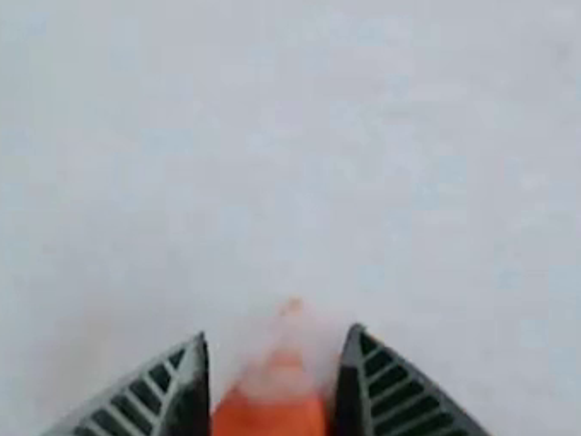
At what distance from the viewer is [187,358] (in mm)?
115

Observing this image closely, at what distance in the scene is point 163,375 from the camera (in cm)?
11.2

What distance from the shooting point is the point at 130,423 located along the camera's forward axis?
10.0cm

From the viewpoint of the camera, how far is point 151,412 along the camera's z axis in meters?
0.104

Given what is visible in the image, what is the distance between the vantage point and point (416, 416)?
0.345 feet

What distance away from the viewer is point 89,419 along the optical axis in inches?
3.90
